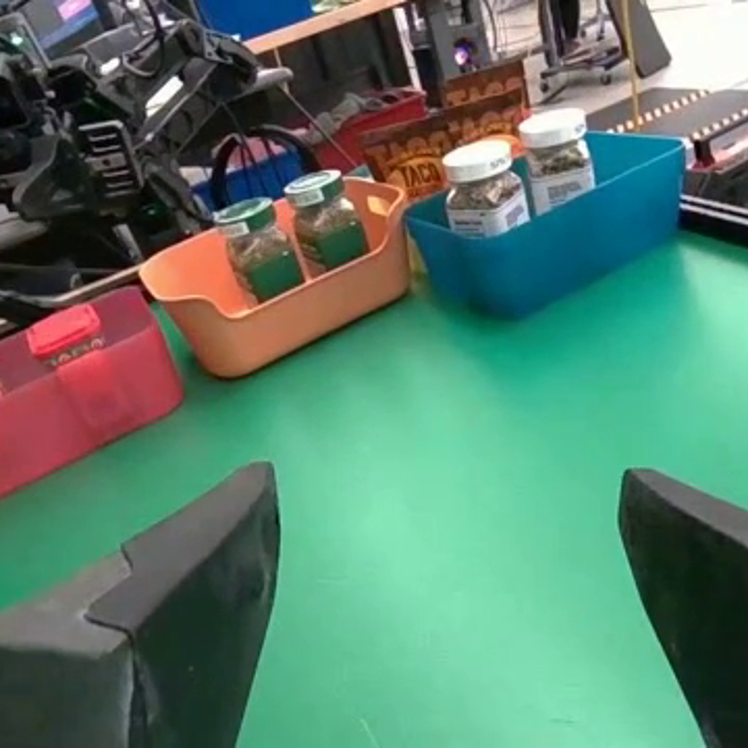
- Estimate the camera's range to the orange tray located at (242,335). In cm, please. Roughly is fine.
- The camera is 48 centimetres from the orange tray located at (242,335).
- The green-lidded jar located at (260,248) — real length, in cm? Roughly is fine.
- around 7 centimetres
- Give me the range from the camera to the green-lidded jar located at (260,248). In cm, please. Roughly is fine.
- Close to 48 centimetres.
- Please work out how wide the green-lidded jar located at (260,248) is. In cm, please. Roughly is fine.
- It measures about 4 centimetres.
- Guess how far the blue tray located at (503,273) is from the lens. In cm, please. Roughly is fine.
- I'd estimate 45 centimetres.
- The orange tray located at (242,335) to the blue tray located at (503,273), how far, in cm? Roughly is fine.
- The distance is about 19 centimetres.
